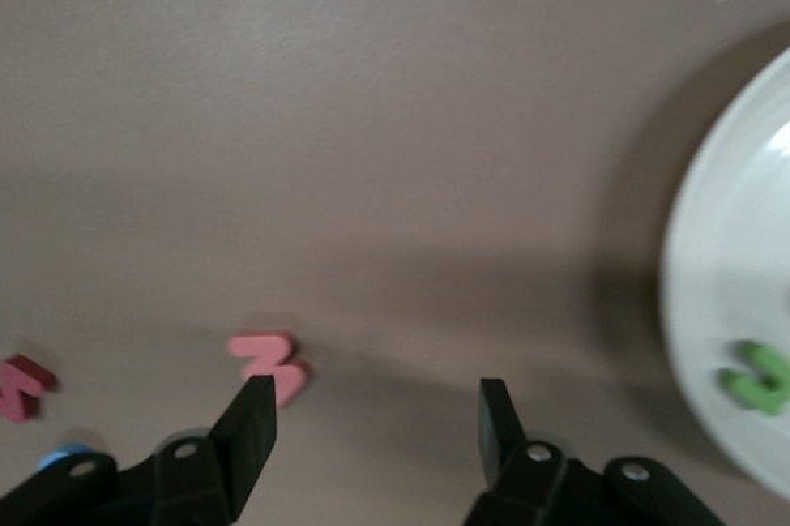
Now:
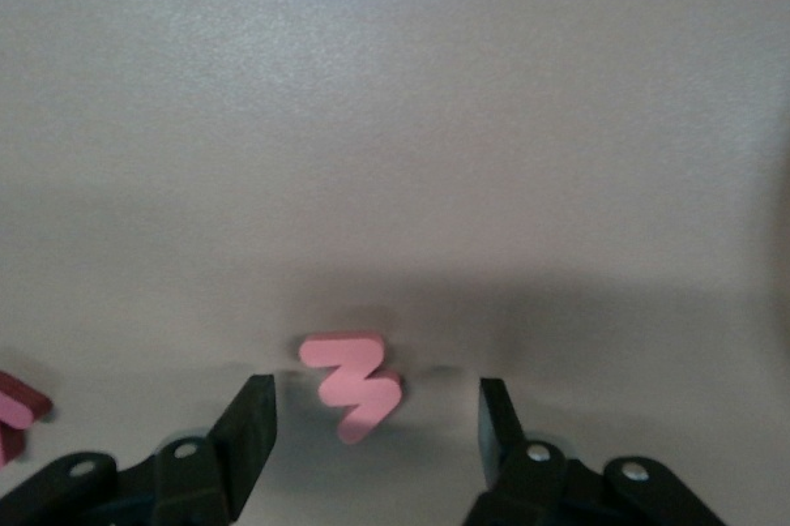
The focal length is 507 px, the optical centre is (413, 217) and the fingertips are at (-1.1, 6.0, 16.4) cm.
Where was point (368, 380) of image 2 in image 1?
[278, 366]
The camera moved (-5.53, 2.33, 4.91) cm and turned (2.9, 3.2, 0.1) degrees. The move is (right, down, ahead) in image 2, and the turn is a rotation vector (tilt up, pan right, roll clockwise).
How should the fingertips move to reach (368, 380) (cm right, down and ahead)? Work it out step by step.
Match in image 1: (278, 366)
Lens distortion: small
Corrected for the turn = (278, 366) rotated by (-2.9, -3.2, -0.1) degrees = (245, 397)
Parallax in x = 245 - 368 = -123 px
Pixels from centre = 245 - 413 = -168 px
Depth = (focal length · move right - pixels from centre · move ahead) / parallax = (507 · (-5.53) - (-168) · 4.91) / (-123) = (-2803.71 - (-824.88)) / (-123) = -1978.83 / (-123) = 16.1 cm
Right of the camera = (x - centre x) · depth / focal length = (368 - 413) · 16.1 / 507 = -1.4 cm
Down from the camera = (y - centre y) · depth / focal length = (380 - 217) · 16.1 / 507 = 5.2 cm
Offset = (right, down, depth) - fingertips = (-1.4, 5.2, 16.1) - (-1.1, 6.0, 16.4) = (-0.3, -0.8, -0.3) cm
Is that point where the fingertips would close? yes
